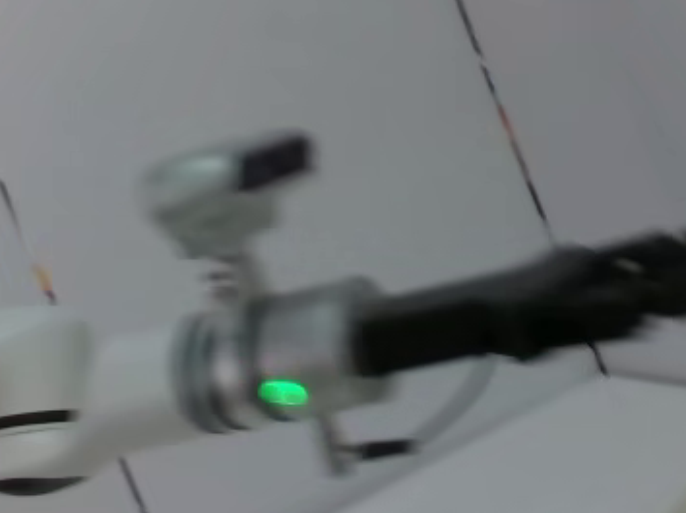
Looking at this photo, what's the depth of pixel (448, 328) in cm?
Answer: 53.6cm
Is pixel (342, 362) more in the foreground than pixel (330, 130)? Write 1 for yes and 0 for no.
Answer: 1
Give me the range from the camera to pixel (452, 28). Answer in cm.
Answer: 98.1cm
